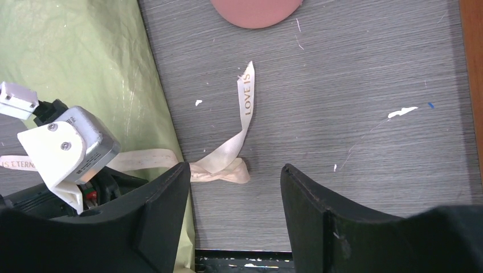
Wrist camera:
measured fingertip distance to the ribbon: 6.4 inches.
